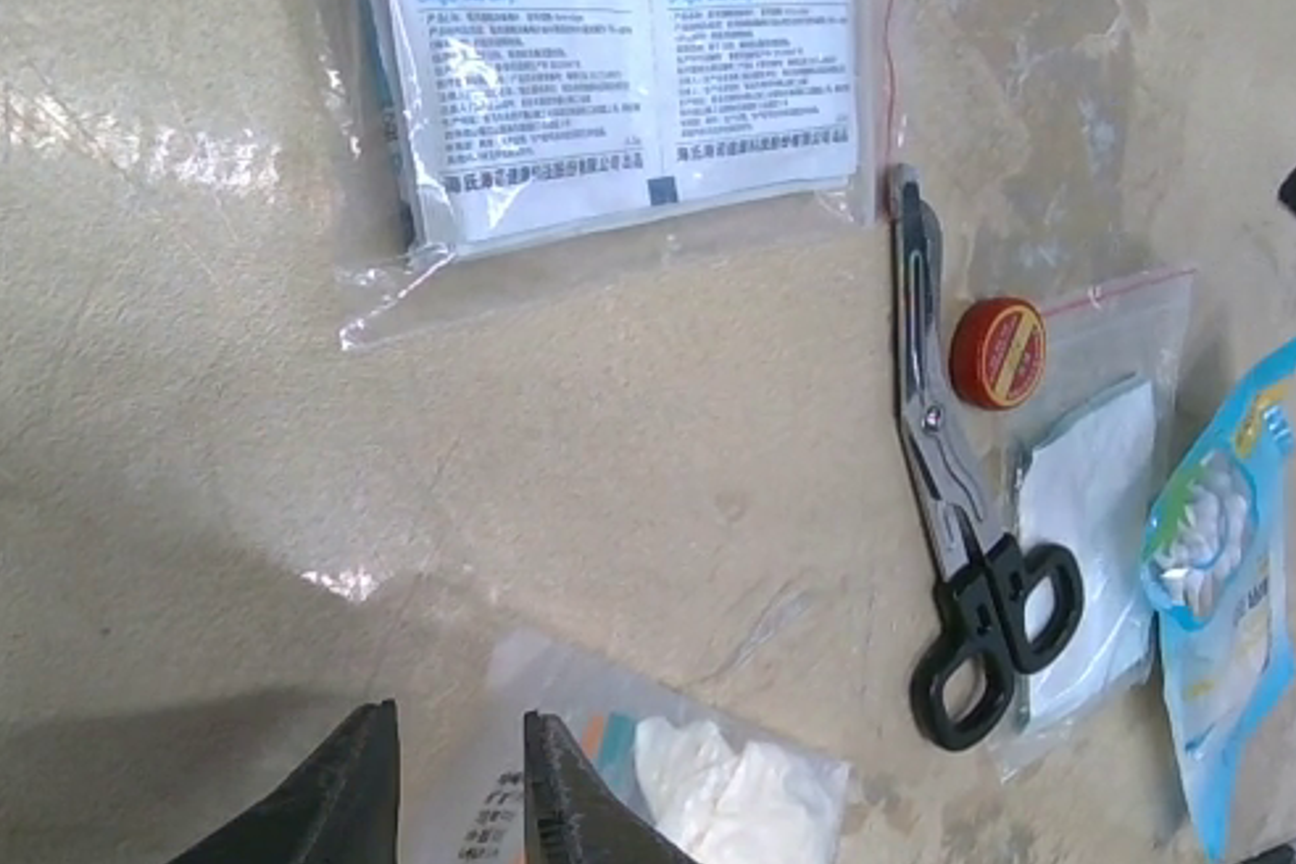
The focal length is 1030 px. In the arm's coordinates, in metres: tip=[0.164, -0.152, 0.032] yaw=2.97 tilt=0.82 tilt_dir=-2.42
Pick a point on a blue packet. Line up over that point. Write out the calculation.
Blue packet: at (1215, 575)
Spot straight below the gripper: (386, 681)
Gap right in the picture ~ 0.268 m
Gap up in the picture ~ -0.016 m (measured parallel to the ground, though from here the point appears above the landing spot)
Picture right, in the arm's axes = (cos(yaw), sin(yaw)) = (cos(2.97), sin(2.97)) = (-0.985, 0.171)
Picture up, in the arm's axes = (-sin(yaw), cos(yaw)) = (-0.171, -0.985)
Move = gap right * picture right + gap up * picture up = 0.268 * (-0.985, 0.171) + (-0.016) * (-0.171, -0.985) = (-0.261, 0.062) m
New position = tip + move = (0.164, -0.152) + (-0.261, 0.062) = (-0.097, -0.090) m
Distance to move = sqrt((-0.261)**2 + 0.062**2) = 0.268 m
Lined up before the move (within 0.02 m)? 0.268 >= 0.02, so no
